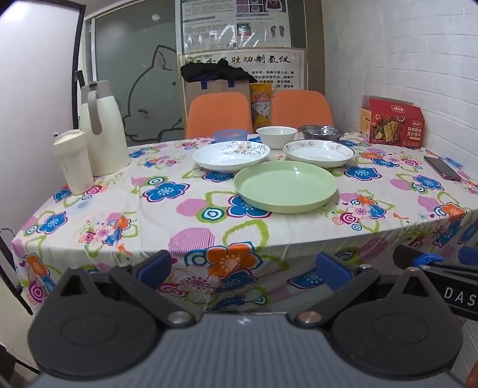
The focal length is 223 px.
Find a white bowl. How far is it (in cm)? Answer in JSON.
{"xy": [276, 136], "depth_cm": 57.2}
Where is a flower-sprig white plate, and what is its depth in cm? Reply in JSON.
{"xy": [231, 155], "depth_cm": 56.5}
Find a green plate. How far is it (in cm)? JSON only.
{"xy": [285, 186], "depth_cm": 40.7}
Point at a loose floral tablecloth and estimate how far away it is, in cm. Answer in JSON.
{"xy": [185, 215], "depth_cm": 33.8}
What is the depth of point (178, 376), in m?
0.036
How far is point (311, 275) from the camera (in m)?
0.307
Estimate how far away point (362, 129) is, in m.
0.722
